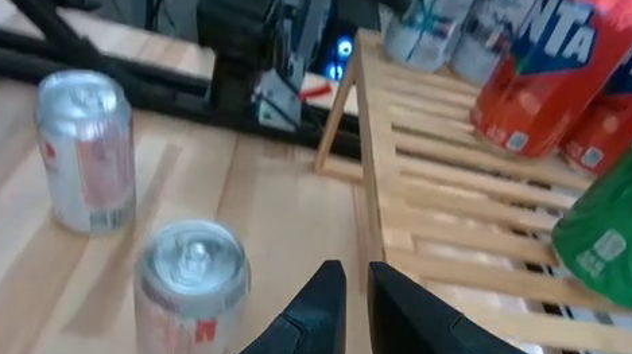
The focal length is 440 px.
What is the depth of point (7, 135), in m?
0.422
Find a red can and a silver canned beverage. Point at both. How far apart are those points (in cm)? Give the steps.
Red can: pixel (588, 22), depth: about 24.4 cm
Silver canned beverage: pixel (421, 38), depth: about 35.0 cm
Difference in the image plane: about 7.7 cm
Depth difference = 35.0 - 24.4 = 10.6 cm
Total distance = sqrt(difference in the image plane^2 + depth difference^2) = sqrt(7.7^2 + 10.6^2) = 13.1 cm
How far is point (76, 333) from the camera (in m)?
0.311
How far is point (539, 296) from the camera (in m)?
0.224
